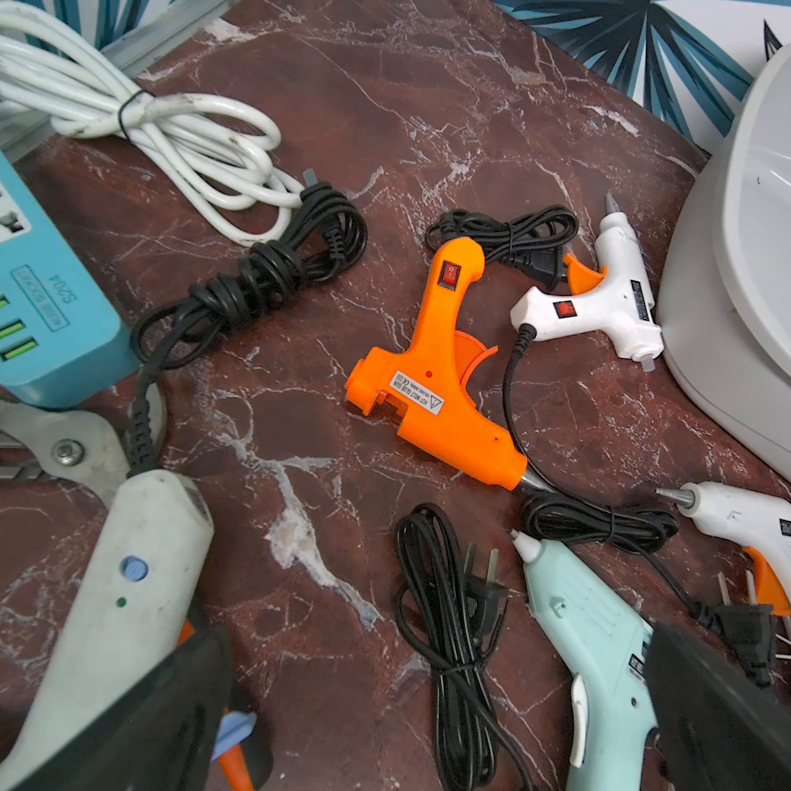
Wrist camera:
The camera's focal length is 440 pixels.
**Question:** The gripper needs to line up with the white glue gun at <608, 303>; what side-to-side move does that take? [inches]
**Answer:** 4.3 inches right to line up with the white glue gun at <608, 303>.

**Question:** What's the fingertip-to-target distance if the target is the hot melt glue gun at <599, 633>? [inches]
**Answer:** It's 5.9 inches.

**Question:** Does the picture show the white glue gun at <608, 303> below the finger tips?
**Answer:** No.

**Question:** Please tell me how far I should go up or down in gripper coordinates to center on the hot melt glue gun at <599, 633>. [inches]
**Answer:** The up/down move of the end effector in its own frame that lines it up with the hot melt glue gun at <599, 633> is 4.1 inches down.

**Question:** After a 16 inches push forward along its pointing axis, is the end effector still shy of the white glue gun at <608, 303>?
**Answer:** no

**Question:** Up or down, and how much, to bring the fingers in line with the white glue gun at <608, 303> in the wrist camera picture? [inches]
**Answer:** Nudge it 0.3 inches up.

